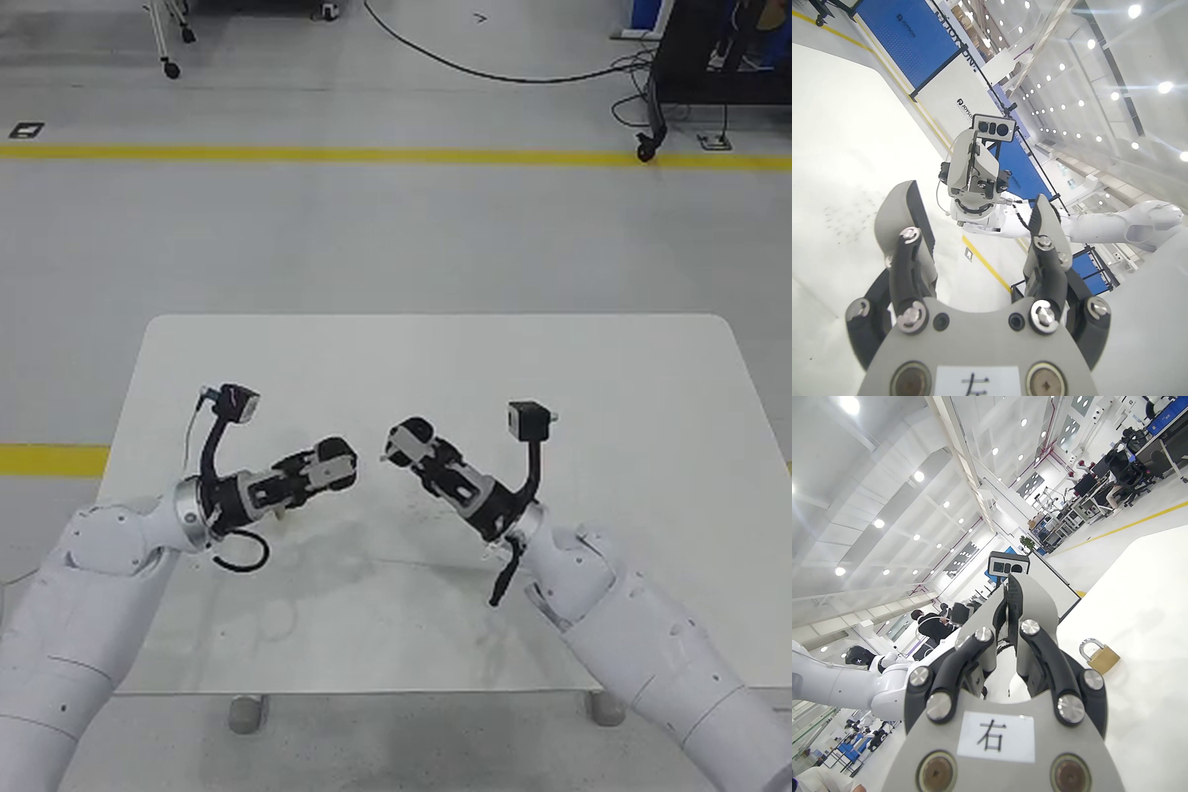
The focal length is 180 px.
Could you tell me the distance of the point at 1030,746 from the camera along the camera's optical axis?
2.17 inches

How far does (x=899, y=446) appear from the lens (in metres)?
3.039

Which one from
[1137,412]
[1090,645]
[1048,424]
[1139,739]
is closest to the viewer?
[1139,739]

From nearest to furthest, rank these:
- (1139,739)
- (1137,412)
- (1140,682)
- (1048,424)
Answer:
(1139,739)
(1140,682)
(1137,412)
(1048,424)

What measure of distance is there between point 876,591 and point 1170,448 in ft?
23.106

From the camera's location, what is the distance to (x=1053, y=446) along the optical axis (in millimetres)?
5991

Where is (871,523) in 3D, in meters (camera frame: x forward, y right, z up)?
(3.779, -2.520, 1.517)

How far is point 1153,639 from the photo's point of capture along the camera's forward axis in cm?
24.5

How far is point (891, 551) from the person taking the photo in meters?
4.880

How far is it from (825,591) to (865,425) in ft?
11.607

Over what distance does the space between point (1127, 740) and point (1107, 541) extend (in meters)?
3.483

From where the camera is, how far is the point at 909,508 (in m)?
4.294

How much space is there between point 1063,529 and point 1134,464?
2.631 metres

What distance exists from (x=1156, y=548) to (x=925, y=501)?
5.134 metres

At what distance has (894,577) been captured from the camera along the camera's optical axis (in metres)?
5.765

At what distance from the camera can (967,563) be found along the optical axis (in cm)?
647.8

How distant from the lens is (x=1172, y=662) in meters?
0.201

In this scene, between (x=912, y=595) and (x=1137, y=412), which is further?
(x=912, y=595)

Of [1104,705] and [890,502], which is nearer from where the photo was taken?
[1104,705]

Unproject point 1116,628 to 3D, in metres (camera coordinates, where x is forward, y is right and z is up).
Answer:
(0.330, 0.247, -0.067)

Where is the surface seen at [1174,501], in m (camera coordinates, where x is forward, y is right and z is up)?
(1.882, 2.282, 1.134)

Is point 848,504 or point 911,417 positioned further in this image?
point 848,504

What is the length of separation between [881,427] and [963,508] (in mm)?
3374
